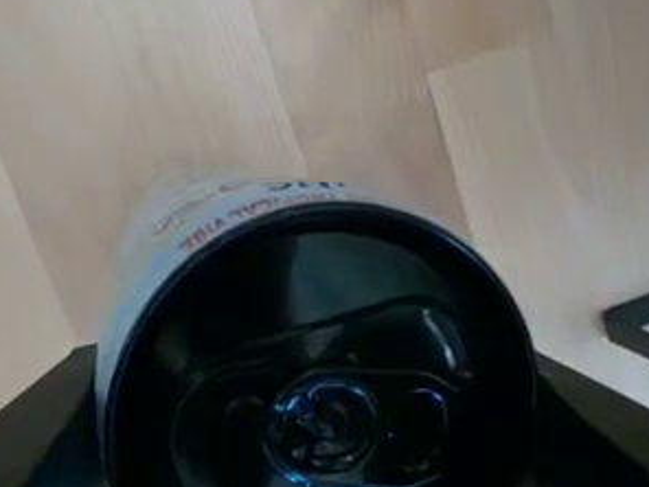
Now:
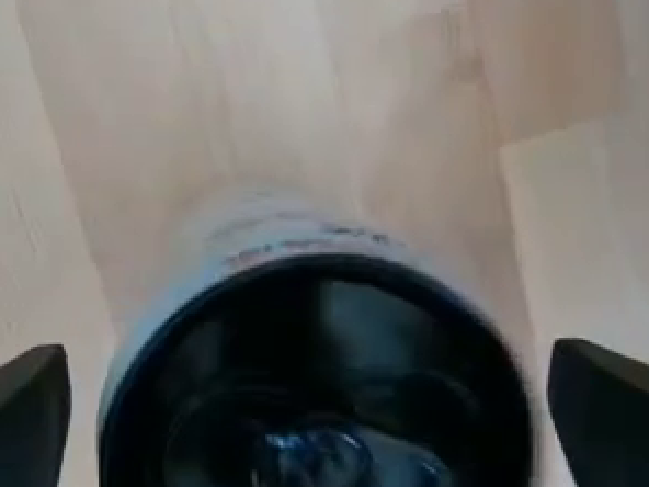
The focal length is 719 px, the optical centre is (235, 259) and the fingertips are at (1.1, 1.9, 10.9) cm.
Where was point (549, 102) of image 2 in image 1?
[472, 22]
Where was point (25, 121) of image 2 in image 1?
out of view
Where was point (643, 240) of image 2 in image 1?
[580, 155]
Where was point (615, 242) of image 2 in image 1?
[551, 160]
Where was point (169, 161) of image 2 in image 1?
[97, 121]
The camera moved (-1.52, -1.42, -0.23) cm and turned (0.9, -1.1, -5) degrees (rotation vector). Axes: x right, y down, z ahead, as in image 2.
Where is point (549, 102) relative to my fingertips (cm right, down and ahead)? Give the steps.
Same point in image 1: (472, 22)
Lens distortion: small
With the camera's turn undone = (472, 22) rotated by (-0.9, 1.1, 5) degrees = (506, 55)
Parallax in y = 55 − 102 = -47 px
Pixels from centre = 55 − 259 = -204 px
Depth = (focal length × move down − pixels from centre × move ahead) / parallax = (719 × (-1.42) − (-204) × (-0.23)) / (-47) = (-1020.98 − 46.92) / (-47) = -1067.9 / (-47) = 22.7 cm
Right of the camera = (x − centre x) × depth / focal length = (549 − 235) × 22.7 / 719 = 9.9 cm
Down from the camera = (y − centre y) × depth / focal length = (102 − 259) × 22.7 / 719 = -5.0 cm
From the fingertips = (right, down, depth) − fingertips = (9.9, -5.0, 22.7) − (1.1, 1.9, 10.9) = (8.8, -6.9, 11.8) cm
Is that point where the fingertips would close? no
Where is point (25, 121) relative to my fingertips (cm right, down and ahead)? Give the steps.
Same point in image 1: out of view, so can't triangulate
Depth ≈ 22.9 cm
Right of the camera = (x − centre x) × depth / focal length = (25 − 235) × 22.9 / 719 = -6.7 cm
Down from the camera = (y − centre y) × depth / focal length = (121 − 259) × 22.9 / 719 = -4.4 cm
From the fingertips = (right, down, depth) − fingertips = (-6.7, -4.4, 22.9) − (1.1, 1.9, 10.9) = (-7.8, -6.3, 12.0) cm
Is that point where the fingertips would close? no
